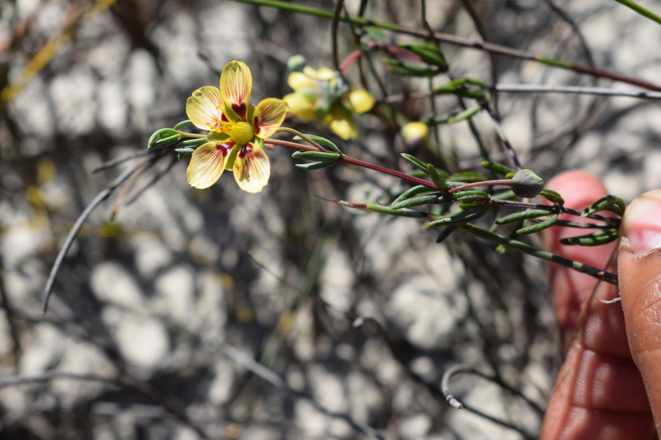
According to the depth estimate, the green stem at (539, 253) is 8 cm from the camera.
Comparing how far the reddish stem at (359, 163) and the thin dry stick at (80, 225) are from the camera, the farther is the thin dry stick.
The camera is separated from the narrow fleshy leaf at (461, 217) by 8 cm.
